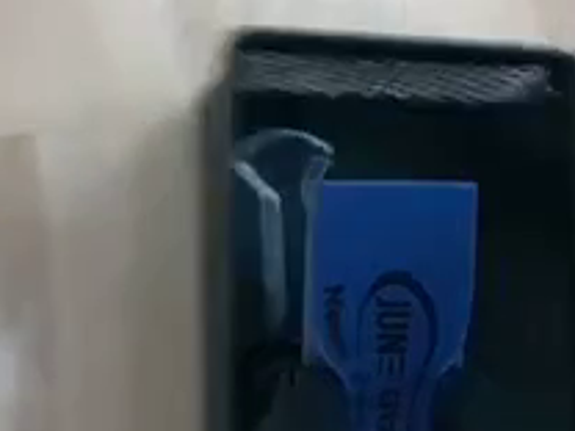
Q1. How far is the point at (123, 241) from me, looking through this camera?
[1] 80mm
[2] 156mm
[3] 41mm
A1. [2]

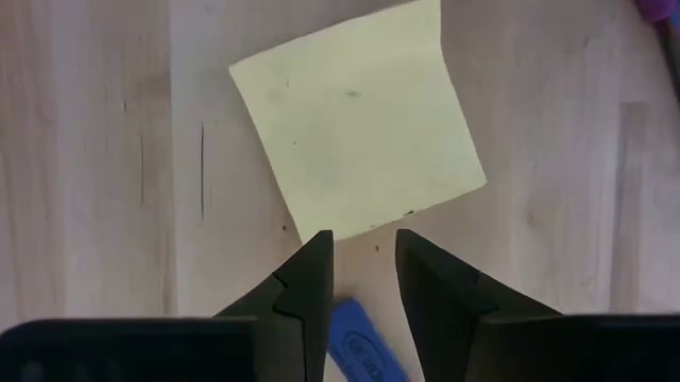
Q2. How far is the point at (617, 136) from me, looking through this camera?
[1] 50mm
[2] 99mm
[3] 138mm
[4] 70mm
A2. [3]

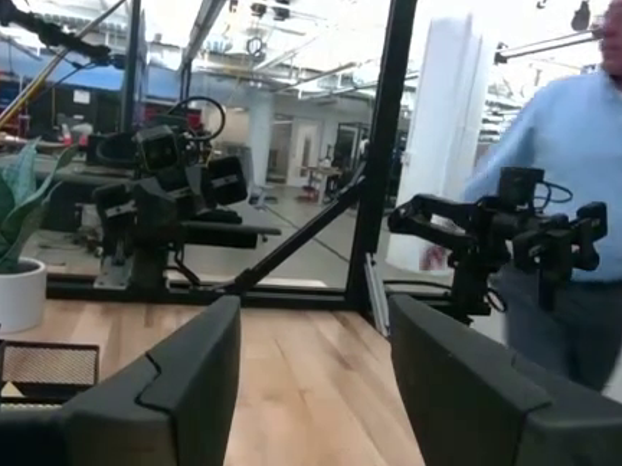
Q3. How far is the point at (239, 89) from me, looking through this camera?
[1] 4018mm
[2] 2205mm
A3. [1]

